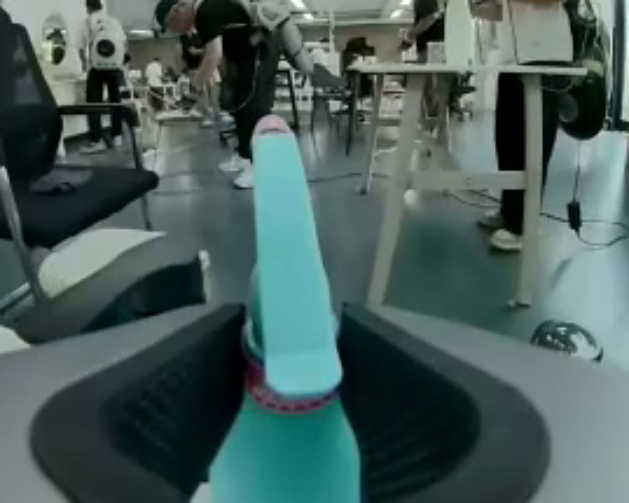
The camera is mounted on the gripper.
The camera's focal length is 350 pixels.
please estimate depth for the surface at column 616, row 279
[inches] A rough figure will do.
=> 45in
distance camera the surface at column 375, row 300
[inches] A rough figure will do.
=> 44in
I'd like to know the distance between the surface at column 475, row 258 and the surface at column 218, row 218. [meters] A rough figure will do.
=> 1.19m
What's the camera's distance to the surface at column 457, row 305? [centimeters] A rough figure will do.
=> 114cm
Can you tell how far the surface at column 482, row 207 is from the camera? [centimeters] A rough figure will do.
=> 180cm
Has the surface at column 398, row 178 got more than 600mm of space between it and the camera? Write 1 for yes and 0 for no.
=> 1
